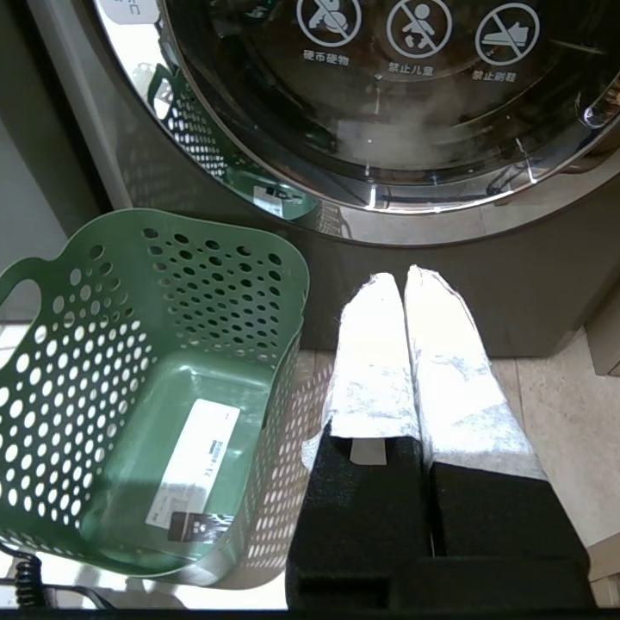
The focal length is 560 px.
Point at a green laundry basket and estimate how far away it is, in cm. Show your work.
Position in the image: (99, 466)
Edges: (81, 561), (150, 210)
Size in pixels = √((150 − 81)² + (561 − 210)²) = 358 px
Actual size ≈ 43.0 cm
Depth = focal length × actual size ÷ size in pixels = 560 × 43.0 ÷ 358 = 67.3 cm
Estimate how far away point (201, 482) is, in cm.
75.9
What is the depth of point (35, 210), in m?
0.670
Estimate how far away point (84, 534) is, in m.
0.698
